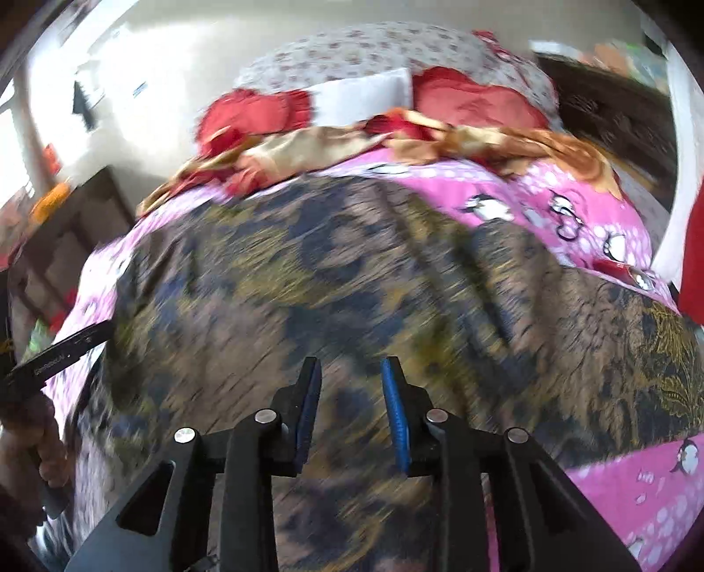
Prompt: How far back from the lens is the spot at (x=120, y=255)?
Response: Approx. 32.3 centimetres.

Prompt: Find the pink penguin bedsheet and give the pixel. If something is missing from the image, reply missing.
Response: (x=573, y=211)

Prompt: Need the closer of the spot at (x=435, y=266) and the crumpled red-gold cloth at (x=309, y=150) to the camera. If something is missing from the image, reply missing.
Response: The spot at (x=435, y=266).

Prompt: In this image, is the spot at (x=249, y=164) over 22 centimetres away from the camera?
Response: Yes.

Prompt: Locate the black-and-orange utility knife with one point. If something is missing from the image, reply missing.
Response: missing

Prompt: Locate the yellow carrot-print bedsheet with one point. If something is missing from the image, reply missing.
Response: missing

